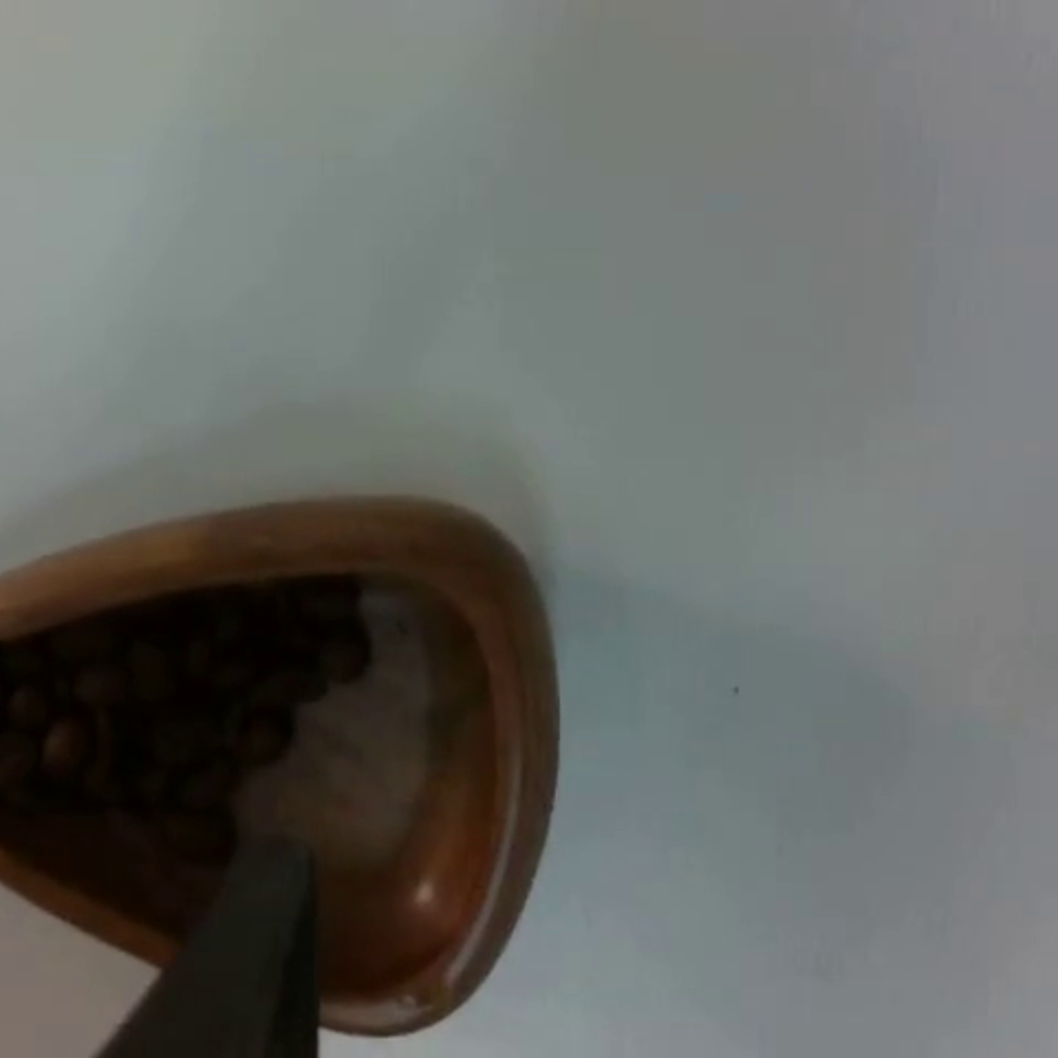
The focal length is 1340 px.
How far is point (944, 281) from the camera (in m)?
0.19
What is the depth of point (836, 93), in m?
0.18
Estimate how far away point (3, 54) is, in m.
0.19
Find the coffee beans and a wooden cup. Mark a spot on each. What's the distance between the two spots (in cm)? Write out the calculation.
Coffee beans: at (124, 706), depth ≈ 19.3 cm
Wooden cup: at (477, 728), depth ≈ 19.3 cm
Offset across the image ≈ 5.1 cm
Depth offset = 19.3 - 19.3 = 0.0 cm
Distance = √(offset across the image² + depth offset²) = √(5.1² + 0.0²) = 5.1 cm
